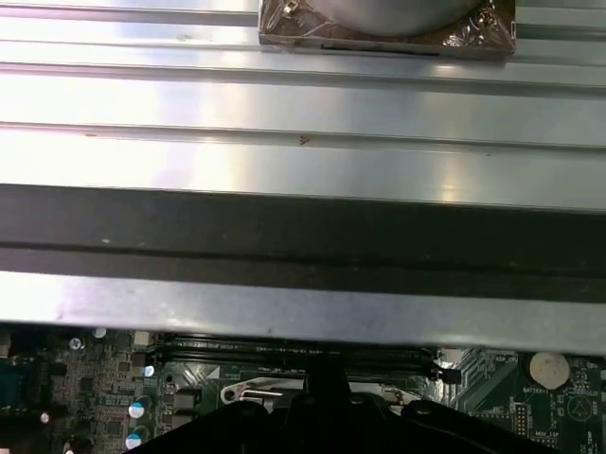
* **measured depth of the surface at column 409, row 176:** 23.2 cm.
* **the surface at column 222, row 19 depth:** 24.2 cm.
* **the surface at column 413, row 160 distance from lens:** 23.3 cm.
